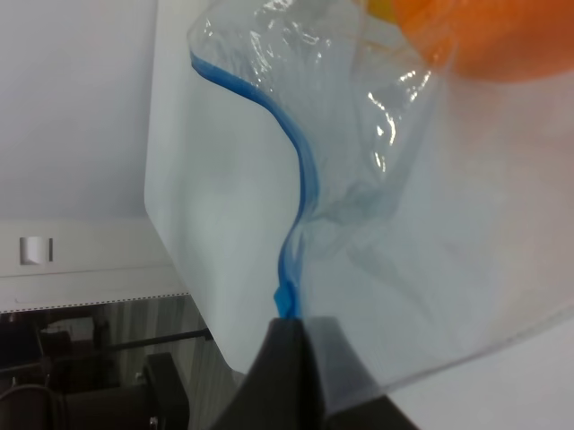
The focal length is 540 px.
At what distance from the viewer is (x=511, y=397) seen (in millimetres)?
243

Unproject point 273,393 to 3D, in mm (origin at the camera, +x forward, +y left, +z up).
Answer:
(86, 2, -28)

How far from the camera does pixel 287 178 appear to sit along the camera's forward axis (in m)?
0.398

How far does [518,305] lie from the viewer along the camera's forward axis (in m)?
0.235

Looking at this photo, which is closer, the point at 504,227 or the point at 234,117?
the point at 504,227

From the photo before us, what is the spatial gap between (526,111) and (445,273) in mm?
84

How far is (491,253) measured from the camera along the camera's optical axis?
0.797 feet

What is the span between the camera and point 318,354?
99 millimetres

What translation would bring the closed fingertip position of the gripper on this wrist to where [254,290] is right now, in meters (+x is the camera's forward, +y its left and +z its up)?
(0.349, 0.032, -0.035)

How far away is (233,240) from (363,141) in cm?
22.0

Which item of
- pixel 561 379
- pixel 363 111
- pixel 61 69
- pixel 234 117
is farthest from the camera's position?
pixel 61 69

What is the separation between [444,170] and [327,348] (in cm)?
17.8

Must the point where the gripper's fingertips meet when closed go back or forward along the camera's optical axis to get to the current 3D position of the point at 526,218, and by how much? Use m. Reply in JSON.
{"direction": "forward", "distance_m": 0.109}

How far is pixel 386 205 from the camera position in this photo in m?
0.293

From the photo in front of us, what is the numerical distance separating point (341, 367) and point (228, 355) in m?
0.459

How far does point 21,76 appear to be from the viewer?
64.4 cm

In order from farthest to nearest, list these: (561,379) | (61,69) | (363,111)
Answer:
(61,69), (363,111), (561,379)

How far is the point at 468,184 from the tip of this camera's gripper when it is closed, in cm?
15.8

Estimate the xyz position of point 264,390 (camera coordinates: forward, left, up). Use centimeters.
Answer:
(8.7, 0.4, -2.8)

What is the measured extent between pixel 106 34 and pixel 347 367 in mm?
645

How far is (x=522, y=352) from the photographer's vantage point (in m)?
0.236

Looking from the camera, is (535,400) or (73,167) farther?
(73,167)

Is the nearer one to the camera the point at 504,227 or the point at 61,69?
the point at 504,227

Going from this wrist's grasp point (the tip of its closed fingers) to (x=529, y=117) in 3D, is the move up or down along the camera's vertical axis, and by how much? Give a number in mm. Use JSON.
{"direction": "up", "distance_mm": 70}

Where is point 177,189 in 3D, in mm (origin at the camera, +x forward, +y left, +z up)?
(625, 128, 30)

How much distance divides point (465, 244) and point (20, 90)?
589 millimetres

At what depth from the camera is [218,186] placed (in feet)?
1.699
